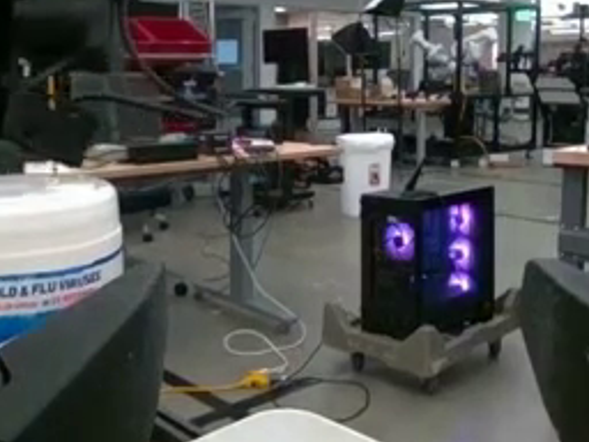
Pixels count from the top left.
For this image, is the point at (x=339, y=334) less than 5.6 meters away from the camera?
yes

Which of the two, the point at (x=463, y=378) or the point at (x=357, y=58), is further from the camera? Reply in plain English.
The point at (x=357, y=58).

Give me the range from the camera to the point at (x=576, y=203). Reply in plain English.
That's 2.11 meters.

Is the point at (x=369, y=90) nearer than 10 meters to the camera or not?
yes

